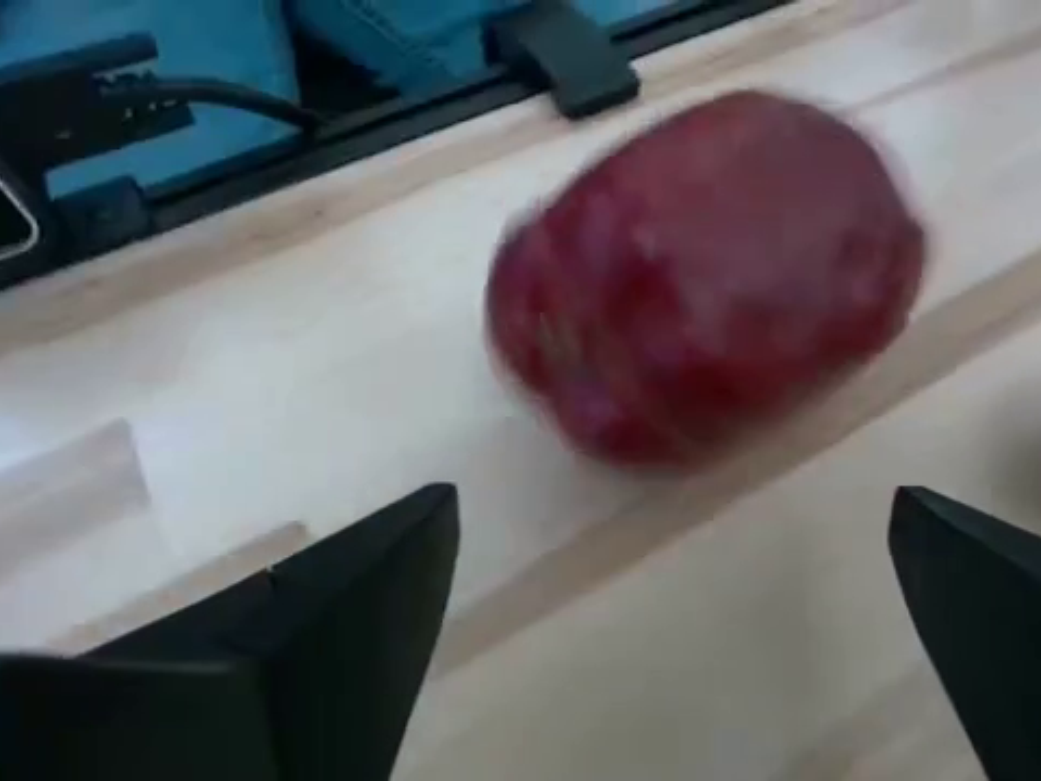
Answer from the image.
Edge to edge, the fruit at (x=703, y=283) spans 5.1 centimetres.
End to end, the fruit at (x=703, y=283) spans about 7.2 centimetres.
Looking through the camera, the fruit at (x=703, y=283) is about 10.7 centimetres away.
